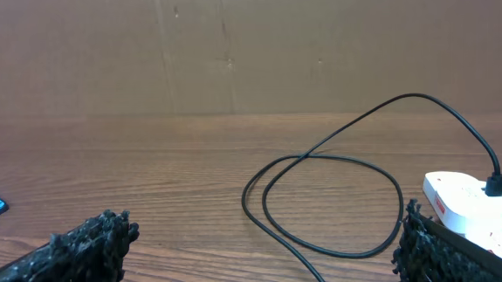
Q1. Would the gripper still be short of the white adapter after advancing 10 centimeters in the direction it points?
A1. yes

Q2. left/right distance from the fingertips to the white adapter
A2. right by 20.2 centimeters

